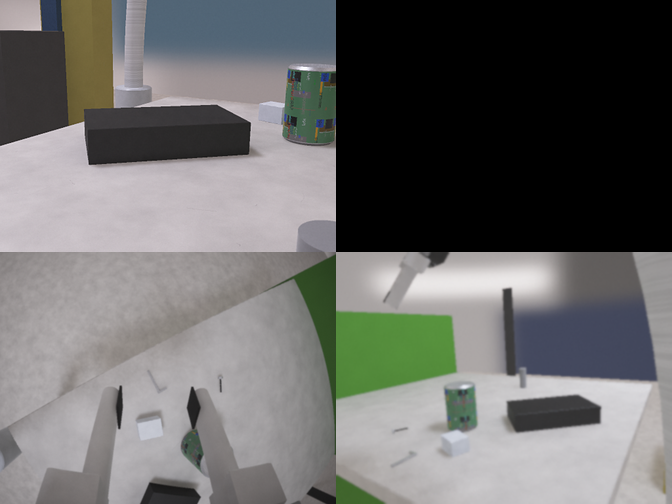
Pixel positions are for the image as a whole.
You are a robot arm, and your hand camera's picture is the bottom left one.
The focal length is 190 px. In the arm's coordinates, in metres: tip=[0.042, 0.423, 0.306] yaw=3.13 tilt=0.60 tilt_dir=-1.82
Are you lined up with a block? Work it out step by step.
Block: pixel (149, 428)
Going straight down, the gripper lands at: (124, 383)
Gap right in the picture ~ 0.048 m
Gap up in the picture ~ -0.086 m
Picture right, in the arm's axes = (cos(yaw), sin(yaw)) = (cos(3.13), sin(3.13)) = (-1.000, 0.012)
Picture up, in the arm's axes = (-sin(yaw), cos(yaw)) = (-0.012, -1.000)
Move = gap right * picture right + gap up * picture up = 0.048 * (-1.000, 0.012) + (-0.086) * (-0.012, -1.000) = (-0.047, 0.087) m
Goal = tip + move = (0.042, 0.423) + (-0.047, 0.087) = (-0.005, 0.510) m
Length of the move = sqrt((-0.047)**2 + 0.087**2) = 0.099 m
Lined up (within 0.02 m)? 0.099 >= 0.02, so no
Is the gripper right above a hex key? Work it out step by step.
Hex key: pixel (155, 383)
Going straight down, the gripper lands at: (124, 383)
Gap right in the picture ~ 0.064 m
Gap up in the picture ~ 0.000 m
Picture right, in the arm's axes = (cos(yaw), sin(yaw)) = (cos(3.13), sin(3.13)) = (-1.000, 0.012)
Picture up, in the arm's axes = (-sin(yaw), cos(yaw)) = (-0.012, -1.000)
Move = gap right * picture right + gap up * picture up = 0.064 * (-1.000, 0.012) + 0.000 * (-0.012, -1.000) = (-0.064, 0.001) m
Goal = tip + move = (0.042, 0.423) + (-0.064, 0.001) = (-0.022, 0.424) m
Length of the move = sqrt((-0.064)**2 + 0.001**2) = 0.064 m
Lined up (within 0.02 m)? 0.064 >= 0.02, so no
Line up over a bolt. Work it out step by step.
Bolt: pixel (220, 383)
Going straight down, the gripper lands at: (124, 383)
Gap right in the picture ~ 0.221 m
Gap up in the picture ~ 0.001 m
Picture right, in the arm's axes = (cos(yaw), sin(yaw)) = (cos(3.13), sin(3.13)) = (-1.000, 0.012)
Picture up, in the arm's axes = (-sin(yaw), cos(yaw)) = (-0.012, -1.000)
Move = gap right * picture right + gap up * picture up = 0.221 * (-1.000, 0.012) + 0.001 * (-0.012, -1.000) = (-0.221, 0.002) m
Goal = tip + move = (0.042, 0.423) + (-0.221, 0.002) = (-0.179, 0.425) m
Length of the move = sqrt((-0.221)**2 + 0.002**2) = 0.221 m
Lined up already (within 0.02 m)? 0.221 >= 0.02, so no
